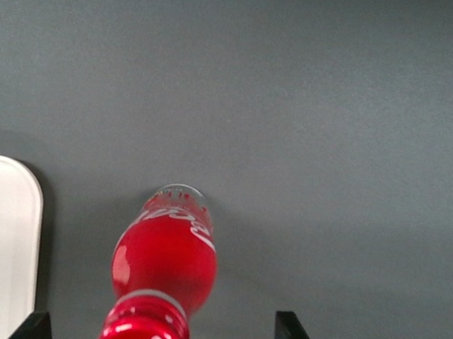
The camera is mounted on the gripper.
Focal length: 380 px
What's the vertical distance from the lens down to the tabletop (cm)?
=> 29.2cm
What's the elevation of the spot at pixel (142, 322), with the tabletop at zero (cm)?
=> 18.3cm
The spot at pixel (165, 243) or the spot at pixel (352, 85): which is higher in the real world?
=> the spot at pixel (165, 243)
